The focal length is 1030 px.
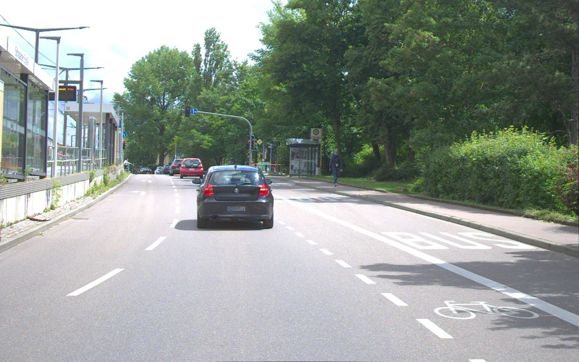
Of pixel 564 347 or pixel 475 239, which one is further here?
pixel 475 239

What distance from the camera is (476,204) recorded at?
32167 mm

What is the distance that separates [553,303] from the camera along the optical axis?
1144cm

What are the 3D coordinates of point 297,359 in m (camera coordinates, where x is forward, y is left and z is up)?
(7.94, -0.07, -1.39)

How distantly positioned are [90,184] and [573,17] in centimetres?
2020

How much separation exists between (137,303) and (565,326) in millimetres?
4494

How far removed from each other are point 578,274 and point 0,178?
410 inches

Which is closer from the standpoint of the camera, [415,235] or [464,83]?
[415,235]

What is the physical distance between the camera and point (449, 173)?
1421 inches

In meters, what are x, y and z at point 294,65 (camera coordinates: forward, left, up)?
(69.40, -0.44, 7.45)

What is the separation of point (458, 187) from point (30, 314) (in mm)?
26453

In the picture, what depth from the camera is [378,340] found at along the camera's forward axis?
8873 millimetres

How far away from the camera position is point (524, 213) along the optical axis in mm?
26913

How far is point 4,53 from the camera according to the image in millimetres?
19936

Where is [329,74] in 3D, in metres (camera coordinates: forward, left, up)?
(67.56, -2.75, 6.71)

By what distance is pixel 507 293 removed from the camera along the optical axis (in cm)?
1221

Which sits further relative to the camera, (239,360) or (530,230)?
(530,230)

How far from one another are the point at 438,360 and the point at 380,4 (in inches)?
2014

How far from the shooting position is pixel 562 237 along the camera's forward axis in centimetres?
1986

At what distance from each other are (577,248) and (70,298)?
9.39 m

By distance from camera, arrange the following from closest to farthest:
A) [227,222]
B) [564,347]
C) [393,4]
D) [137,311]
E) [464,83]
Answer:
[564,347], [137,311], [227,222], [464,83], [393,4]

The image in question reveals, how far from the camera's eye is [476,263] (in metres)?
15.9

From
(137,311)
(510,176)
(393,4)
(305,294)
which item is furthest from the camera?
(393,4)
